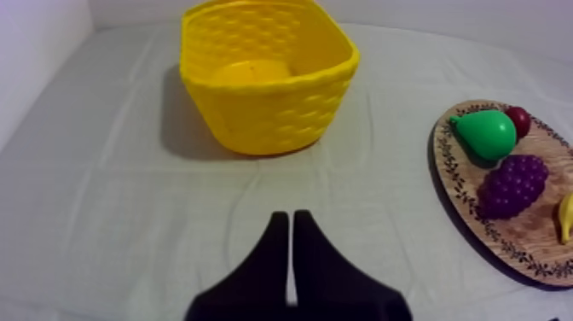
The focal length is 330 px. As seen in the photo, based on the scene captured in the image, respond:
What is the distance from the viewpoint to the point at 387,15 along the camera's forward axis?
0.638m

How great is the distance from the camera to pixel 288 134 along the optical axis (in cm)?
35.4

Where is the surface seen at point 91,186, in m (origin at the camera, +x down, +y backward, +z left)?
(0.028, -0.344, 0.232)

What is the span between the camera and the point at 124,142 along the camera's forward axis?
0.395 m

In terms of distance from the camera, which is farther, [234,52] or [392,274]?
[234,52]

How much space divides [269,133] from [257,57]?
0.201 m

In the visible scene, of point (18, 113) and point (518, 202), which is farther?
point (18, 113)

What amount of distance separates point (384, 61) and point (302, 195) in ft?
1.113

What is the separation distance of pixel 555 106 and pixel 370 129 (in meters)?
0.468

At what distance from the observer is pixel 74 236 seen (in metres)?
0.298

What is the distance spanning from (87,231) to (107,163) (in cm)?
9.9

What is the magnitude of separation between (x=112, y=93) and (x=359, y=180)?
0.395 metres

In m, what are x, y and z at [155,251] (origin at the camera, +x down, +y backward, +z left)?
(0.086, -0.295, 0.127)

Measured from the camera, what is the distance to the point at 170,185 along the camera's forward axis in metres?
0.351

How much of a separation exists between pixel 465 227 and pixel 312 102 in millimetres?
216

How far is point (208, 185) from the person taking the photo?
0.354 meters

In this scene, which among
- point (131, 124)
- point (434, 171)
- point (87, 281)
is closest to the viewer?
point (87, 281)

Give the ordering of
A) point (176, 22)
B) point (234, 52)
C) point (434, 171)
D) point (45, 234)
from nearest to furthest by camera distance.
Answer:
point (45, 234)
point (434, 171)
point (234, 52)
point (176, 22)

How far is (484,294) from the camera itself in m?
0.266

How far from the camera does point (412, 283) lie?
0.280m

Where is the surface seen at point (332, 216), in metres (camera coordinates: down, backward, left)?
(0.055, -0.334, -0.048)

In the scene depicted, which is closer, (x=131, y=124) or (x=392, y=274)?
(x=392, y=274)

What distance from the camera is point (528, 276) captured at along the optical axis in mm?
265
